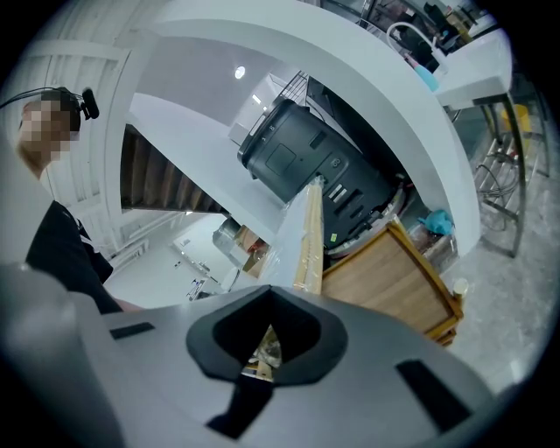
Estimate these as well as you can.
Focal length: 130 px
pixel <210, 254> depth (from camera):
271.6 cm
pixel <374, 132> z-depth:
59.6 cm
range delta pixel <165, 269> minus pixel <165, 198>:
41.1 cm
pixel <304, 160> z distance from camera:
68.1 cm
pixel <351, 143> depth estimate:
64.7 cm
